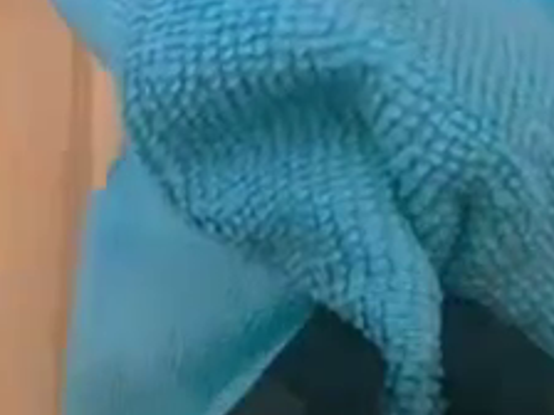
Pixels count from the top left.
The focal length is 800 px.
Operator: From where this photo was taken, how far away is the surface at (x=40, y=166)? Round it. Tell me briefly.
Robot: Estimated at 0.25 metres.
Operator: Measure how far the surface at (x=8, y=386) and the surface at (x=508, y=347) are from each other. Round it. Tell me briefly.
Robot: About 0.19 metres apart.
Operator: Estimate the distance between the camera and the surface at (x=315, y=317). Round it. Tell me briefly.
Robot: 0.09 metres from the camera.
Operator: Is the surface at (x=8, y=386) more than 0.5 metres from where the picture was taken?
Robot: No.
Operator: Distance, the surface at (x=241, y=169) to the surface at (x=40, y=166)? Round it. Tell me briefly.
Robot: Straight line: 0.17 metres.
